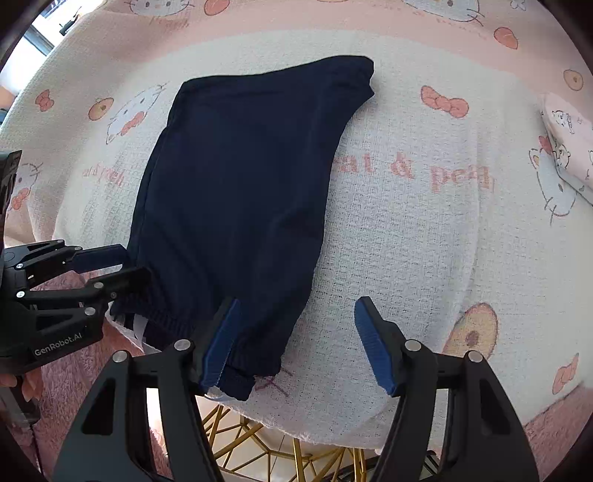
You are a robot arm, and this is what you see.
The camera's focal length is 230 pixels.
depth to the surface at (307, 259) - 160mm.
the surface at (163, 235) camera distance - 175mm.
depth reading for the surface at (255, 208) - 170mm.
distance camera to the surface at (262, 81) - 204mm.
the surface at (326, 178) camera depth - 173mm.
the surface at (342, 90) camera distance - 182mm.
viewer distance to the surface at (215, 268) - 166mm.
